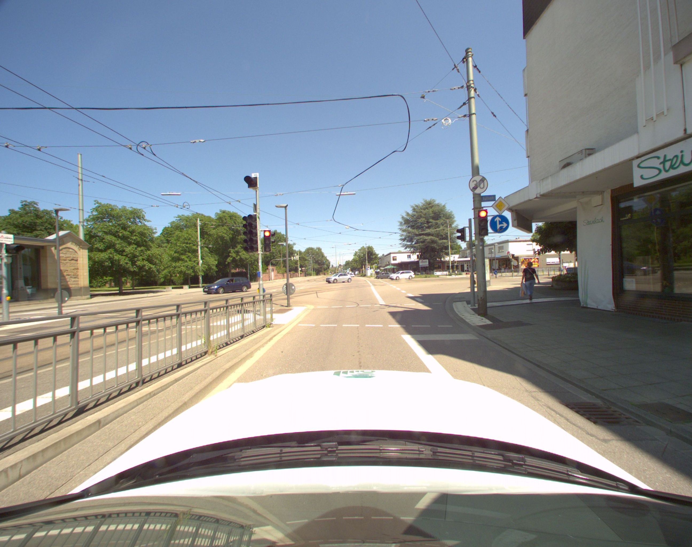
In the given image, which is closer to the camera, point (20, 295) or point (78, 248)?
point (20, 295)

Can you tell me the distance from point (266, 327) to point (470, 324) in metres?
5.78

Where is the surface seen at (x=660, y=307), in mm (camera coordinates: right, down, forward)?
(7189, 811, 6008)

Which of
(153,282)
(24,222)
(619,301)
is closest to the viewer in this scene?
(619,301)

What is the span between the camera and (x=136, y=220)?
27725 millimetres

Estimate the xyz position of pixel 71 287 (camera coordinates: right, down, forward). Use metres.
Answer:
(-21.95, 1.20, 20.35)

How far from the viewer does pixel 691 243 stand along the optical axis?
23.1 feet

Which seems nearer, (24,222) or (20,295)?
(20,295)

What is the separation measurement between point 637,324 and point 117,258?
3343 centimetres

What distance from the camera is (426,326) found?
7214 mm

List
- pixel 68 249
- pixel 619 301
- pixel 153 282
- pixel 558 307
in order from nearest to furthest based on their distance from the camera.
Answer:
1. pixel 619 301
2. pixel 558 307
3. pixel 68 249
4. pixel 153 282

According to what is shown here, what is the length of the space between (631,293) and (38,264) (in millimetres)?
32091

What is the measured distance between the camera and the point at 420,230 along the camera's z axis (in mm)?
59679

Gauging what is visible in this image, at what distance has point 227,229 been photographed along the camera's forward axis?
153 ft

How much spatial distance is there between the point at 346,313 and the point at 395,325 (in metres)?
2.92

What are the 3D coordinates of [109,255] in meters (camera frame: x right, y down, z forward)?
(-22.49, -1.49, 24.08)

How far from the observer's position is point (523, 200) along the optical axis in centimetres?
783

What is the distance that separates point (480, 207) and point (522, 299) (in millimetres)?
5182

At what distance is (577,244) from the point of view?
7963mm

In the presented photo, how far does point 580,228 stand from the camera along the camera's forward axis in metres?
7.90

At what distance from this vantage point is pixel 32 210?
86.9 feet

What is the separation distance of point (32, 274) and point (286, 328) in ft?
90.2
